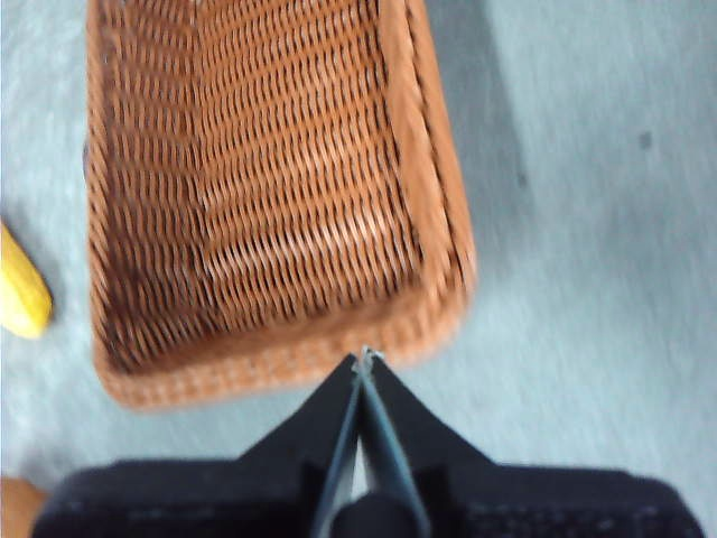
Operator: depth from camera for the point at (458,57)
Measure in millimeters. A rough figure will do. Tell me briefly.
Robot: It's 274 mm away.
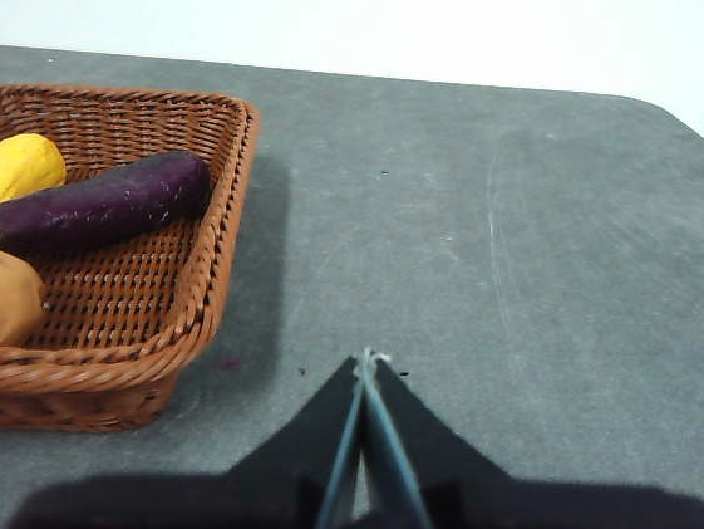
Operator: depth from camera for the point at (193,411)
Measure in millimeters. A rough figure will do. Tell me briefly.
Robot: It's 267 mm away.
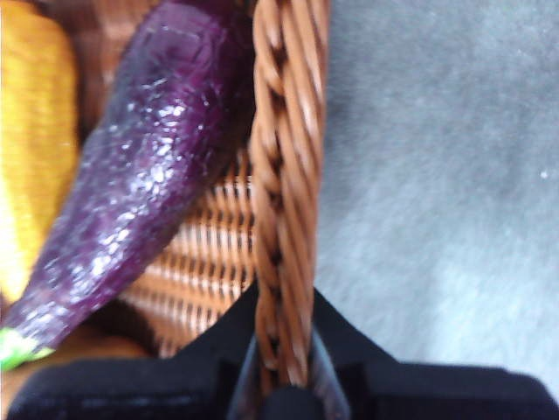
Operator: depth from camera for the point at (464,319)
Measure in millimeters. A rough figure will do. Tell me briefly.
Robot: It's 156 mm away.
